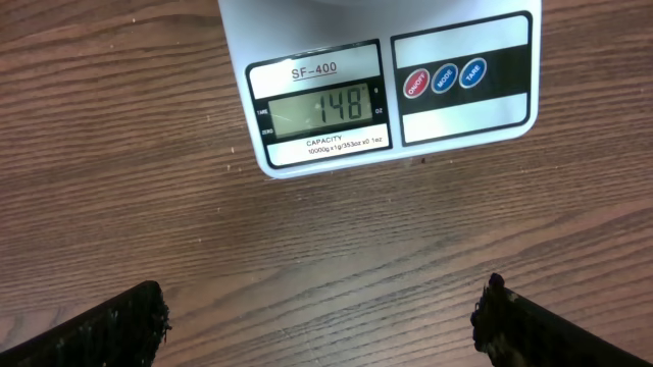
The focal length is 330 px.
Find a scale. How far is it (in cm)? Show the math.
Position in the image: (386, 101)
Edges: (239, 89), (539, 89)
Span in pixels = 539 - 239 = 300 px
Physical span: about 15.4 cm
Distance = focal length * physical span / span in pixels = 330 * 15.4 / 300 = 16.9 cm
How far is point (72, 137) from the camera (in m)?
0.196
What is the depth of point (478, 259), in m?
0.209
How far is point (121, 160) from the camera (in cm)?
19.8
